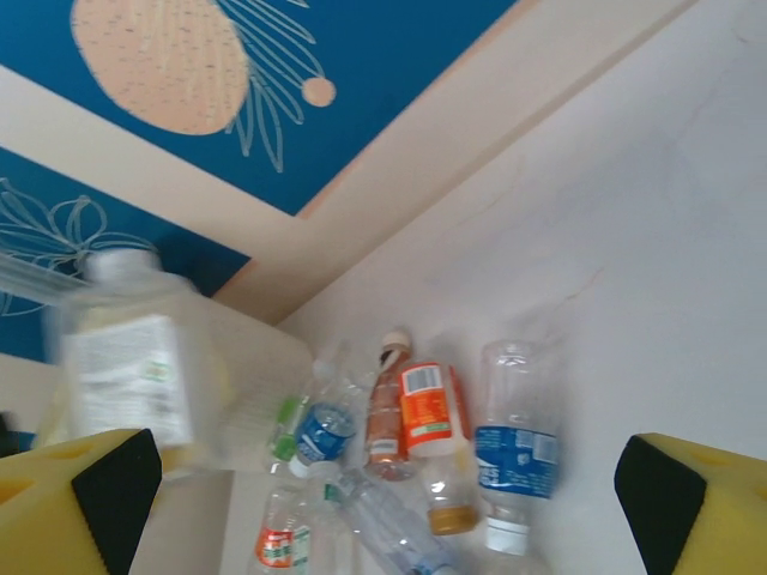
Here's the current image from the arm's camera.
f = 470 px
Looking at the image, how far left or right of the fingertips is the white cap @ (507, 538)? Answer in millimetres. Right: 90 millimetres.
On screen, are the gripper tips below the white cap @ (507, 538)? No.
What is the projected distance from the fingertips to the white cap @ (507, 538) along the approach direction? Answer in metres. About 0.156 metres.
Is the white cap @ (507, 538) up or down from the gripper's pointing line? Down.
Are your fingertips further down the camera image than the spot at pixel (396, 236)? Yes.
